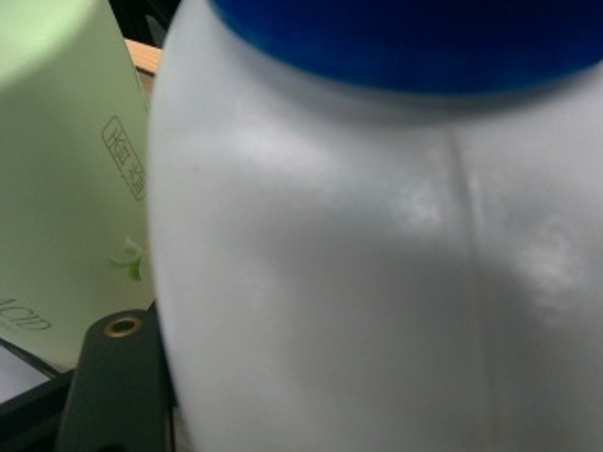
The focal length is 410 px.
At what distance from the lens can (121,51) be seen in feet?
0.33

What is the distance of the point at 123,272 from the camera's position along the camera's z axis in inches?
3.75

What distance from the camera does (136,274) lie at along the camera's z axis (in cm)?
10.2

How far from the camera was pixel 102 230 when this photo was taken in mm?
106

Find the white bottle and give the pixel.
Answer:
[441, 262]

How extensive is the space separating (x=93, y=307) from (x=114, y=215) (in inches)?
1.19

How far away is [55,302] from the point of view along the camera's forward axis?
11.1 centimetres

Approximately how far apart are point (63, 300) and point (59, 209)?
31 millimetres

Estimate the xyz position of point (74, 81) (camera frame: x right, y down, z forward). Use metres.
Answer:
(-0.047, -0.030, 0.085)

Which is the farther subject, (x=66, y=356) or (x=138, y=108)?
(x=66, y=356)

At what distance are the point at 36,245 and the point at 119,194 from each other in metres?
0.02

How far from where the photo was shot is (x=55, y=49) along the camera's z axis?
0.08m

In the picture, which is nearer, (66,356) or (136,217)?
(136,217)

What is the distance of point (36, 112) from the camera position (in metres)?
0.08

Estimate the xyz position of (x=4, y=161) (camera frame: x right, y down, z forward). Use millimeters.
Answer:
(-57, -13, 80)

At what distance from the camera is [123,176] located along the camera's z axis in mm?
105
